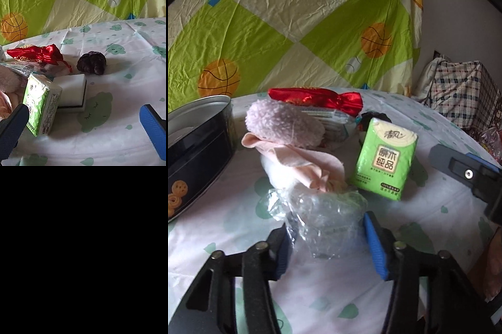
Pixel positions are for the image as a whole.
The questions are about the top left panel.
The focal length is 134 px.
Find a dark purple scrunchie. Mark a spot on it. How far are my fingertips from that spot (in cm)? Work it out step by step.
Where the fingertips would meet: pixel (85, 103), depth: about 12.9 cm
Dark purple scrunchie: pixel (92, 62), depth: about 23.4 cm
Forward = object depth - fingertip depth = 23.4 - 12.9 = 10.5 cm
Right of the fingertips: about 1.3 cm
Down from the fingertips: about -4.3 cm
Distance = sqrt(forward^2 + right^2 + down^2) = sqrt(10.5^2 + 1.3^2 + (-4.3)^2) = 11.4 cm
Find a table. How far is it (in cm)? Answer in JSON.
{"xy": [148, 69], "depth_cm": 22.5}
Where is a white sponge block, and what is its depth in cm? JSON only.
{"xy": [71, 90], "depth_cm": 18.1}
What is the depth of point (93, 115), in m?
0.17
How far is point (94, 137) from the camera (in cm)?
14.1
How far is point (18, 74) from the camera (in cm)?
20.3
